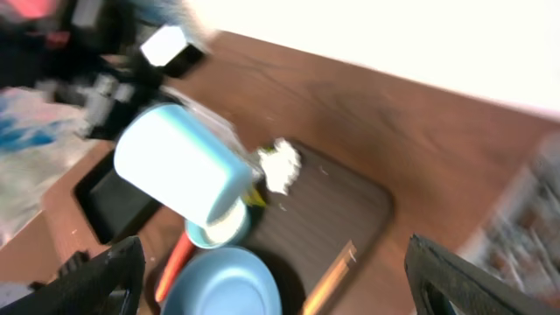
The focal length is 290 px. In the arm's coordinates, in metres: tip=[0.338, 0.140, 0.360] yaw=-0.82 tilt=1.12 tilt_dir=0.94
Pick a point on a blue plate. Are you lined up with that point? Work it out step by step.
Blue plate: pixel (224, 284)
Where the gripper would land, going straight down: below the image
Offset right in the image ≈ -0.236 m
Offset up in the image ≈ 0.087 m
Image right, in the arm's axes = (cos(yaw), sin(yaw)) = (cos(-0.82), sin(-0.82)) = (0.682, -0.731)
Image up, in the arm's axes = (-sin(yaw), cos(yaw)) = (0.731, 0.682)
Move = offset right × image right + offset up × image up = -0.236 × (0.682, -0.731) + 0.087 × (0.731, 0.682) = (-0.097, 0.232) m
Target = tip + move = (0.338, 0.140) + (-0.097, 0.232) = (0.241, 0.372) m
Distance to move = √((-0.097)² + 0.232²) = 0.251 m
Lined up (within 0.02 m)? 0.251 ≥ 0.02, so no
